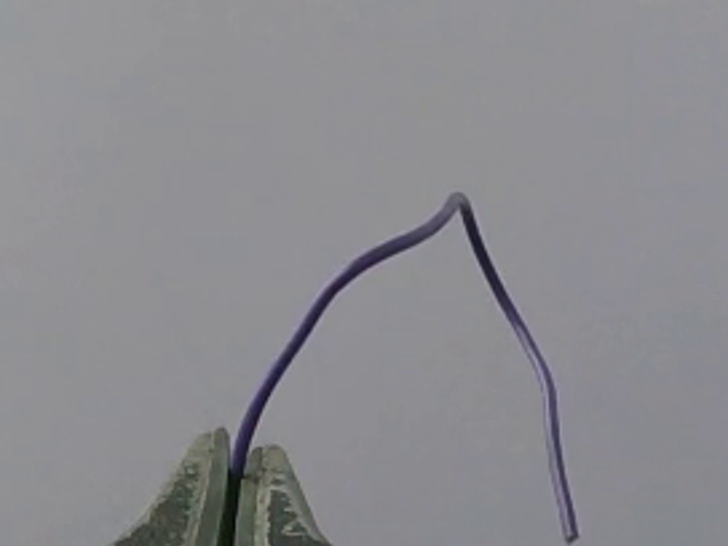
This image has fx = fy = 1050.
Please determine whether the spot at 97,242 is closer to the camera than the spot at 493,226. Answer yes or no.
Yes.
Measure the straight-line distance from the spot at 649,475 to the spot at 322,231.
0.32 metres
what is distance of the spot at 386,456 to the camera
The depth is 0.73 metres.
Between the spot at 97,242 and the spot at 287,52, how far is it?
Roughly 0.18 metres in a straight line.
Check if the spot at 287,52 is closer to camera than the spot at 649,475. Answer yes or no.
Yes.
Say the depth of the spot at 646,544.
Its depth is about 0.80 metres.
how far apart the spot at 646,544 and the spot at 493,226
It's about 0.27 metres.
